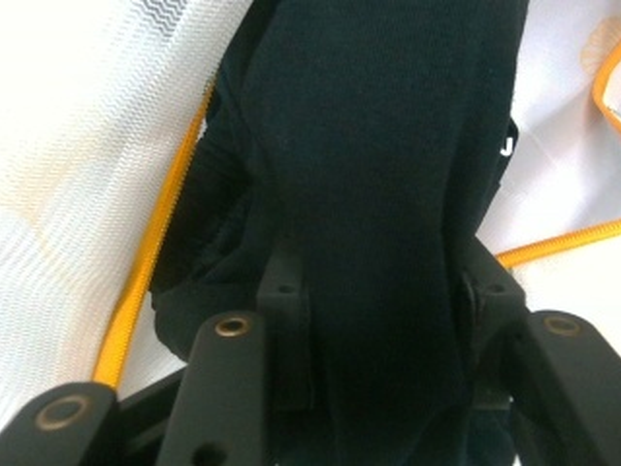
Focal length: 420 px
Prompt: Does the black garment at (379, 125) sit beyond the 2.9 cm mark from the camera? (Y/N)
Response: Y

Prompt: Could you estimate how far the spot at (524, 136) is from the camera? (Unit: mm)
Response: 159 mm.

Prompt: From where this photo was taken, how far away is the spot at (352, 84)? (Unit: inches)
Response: Roughly 2.7 in.

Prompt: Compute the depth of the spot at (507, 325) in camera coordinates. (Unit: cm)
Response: I'd say 7.4 cm.

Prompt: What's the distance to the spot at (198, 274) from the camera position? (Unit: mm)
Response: 108 mm from the camera.

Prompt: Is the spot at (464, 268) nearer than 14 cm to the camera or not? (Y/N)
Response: Y

